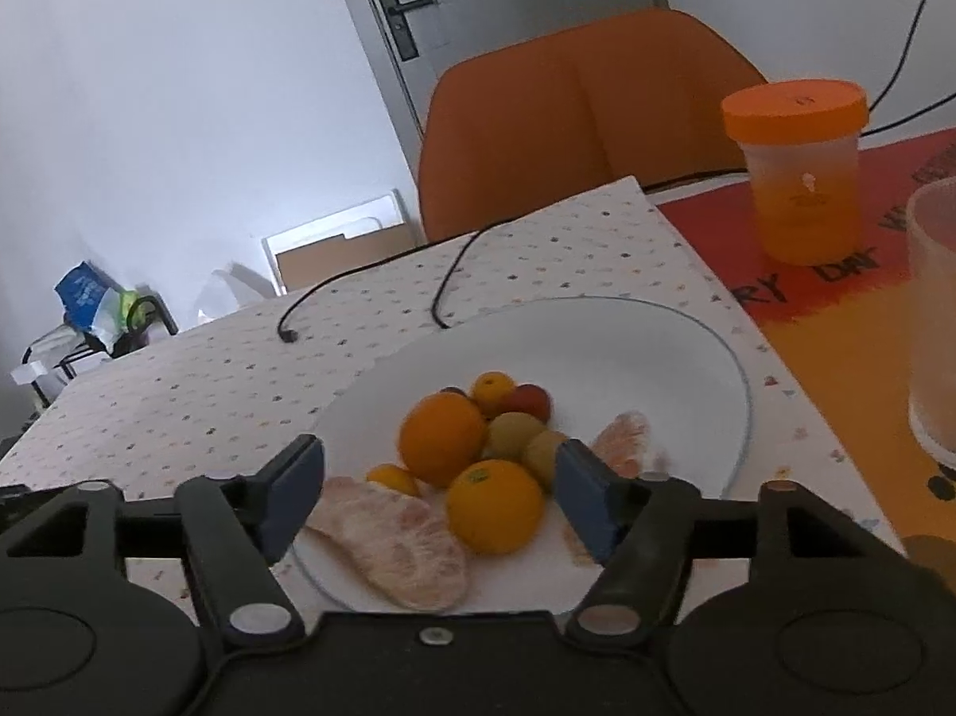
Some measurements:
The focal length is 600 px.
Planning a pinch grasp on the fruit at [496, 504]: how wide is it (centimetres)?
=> approx. 3.8 centimetres
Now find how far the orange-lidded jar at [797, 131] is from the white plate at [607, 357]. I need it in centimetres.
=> approx. 17.6 centimetres
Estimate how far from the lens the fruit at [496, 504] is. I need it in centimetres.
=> approx. 21.5 centimetres
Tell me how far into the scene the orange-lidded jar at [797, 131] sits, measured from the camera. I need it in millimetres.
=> approx. 287 millimetres
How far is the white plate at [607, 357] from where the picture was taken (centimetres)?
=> approx. 29.4 centimetres
